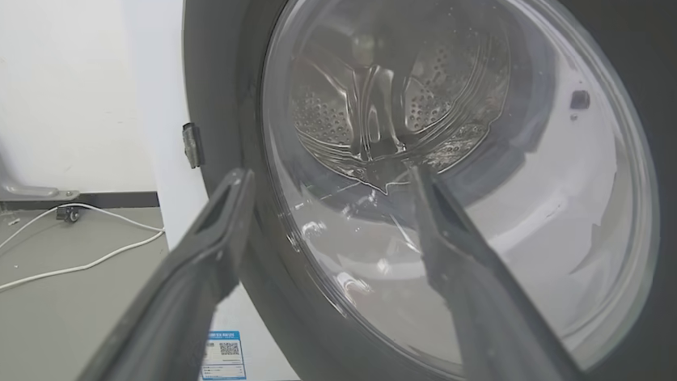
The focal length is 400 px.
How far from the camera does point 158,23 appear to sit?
1.257 ft

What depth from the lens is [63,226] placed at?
1.104m

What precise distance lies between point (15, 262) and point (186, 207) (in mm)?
805

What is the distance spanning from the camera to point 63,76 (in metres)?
0.977

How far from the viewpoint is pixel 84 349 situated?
0.759 metres

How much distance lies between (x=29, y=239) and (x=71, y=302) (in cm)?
33.1

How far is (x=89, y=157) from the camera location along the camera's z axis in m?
1.097

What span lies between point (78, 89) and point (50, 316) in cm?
55.3

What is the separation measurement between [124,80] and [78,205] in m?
0.415

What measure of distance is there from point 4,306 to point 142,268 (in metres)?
0.280

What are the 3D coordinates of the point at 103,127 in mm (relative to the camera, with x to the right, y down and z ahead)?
(-636, -170, 1056)

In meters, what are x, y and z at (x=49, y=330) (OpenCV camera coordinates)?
(-0.573, 0.278, 0.799)

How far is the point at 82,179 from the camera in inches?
44.57

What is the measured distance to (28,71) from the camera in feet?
3.166

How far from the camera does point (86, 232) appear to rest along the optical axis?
42.70 inches

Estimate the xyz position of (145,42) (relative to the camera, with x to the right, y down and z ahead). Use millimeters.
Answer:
(-197, -151, 391)

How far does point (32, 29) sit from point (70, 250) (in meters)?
0.555

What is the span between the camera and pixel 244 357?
2.080ft
